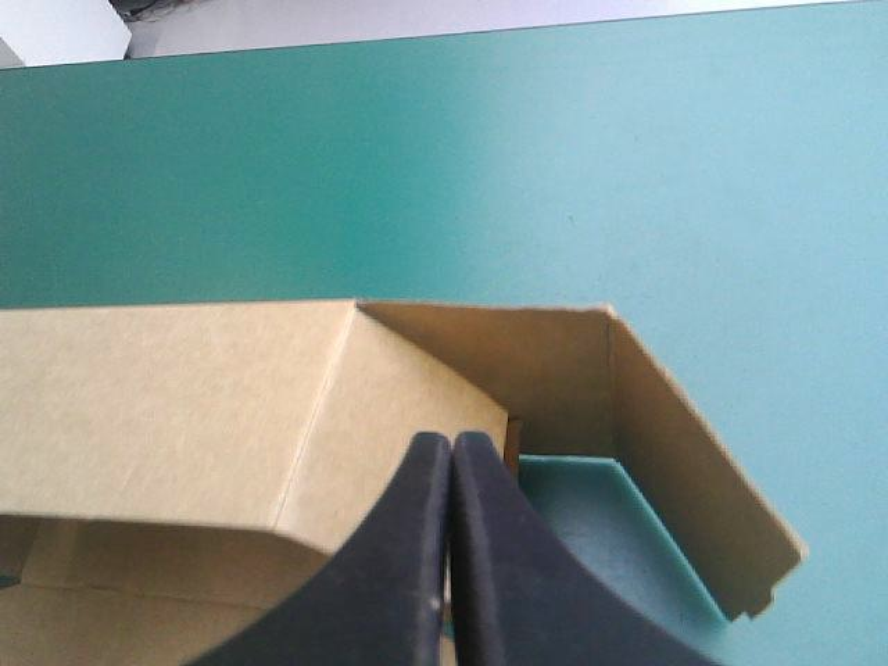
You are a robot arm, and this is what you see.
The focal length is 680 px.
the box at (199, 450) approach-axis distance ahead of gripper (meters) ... 0.134
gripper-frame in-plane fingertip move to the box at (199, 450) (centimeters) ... 9.9 left, 8.0 down
